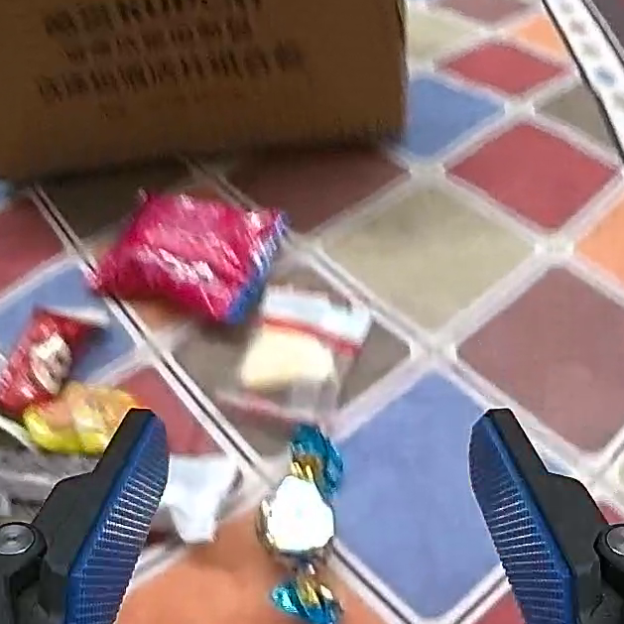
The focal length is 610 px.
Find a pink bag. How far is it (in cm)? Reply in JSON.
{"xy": [196, 256], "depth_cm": 23.8}
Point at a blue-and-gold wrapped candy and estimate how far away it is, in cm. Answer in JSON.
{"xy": [301, 519], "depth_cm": 16.4}
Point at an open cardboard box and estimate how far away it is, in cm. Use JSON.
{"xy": [172, 8], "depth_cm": 24.5}
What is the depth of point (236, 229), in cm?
24.7
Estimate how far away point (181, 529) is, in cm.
16.8
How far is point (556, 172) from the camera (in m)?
0.280
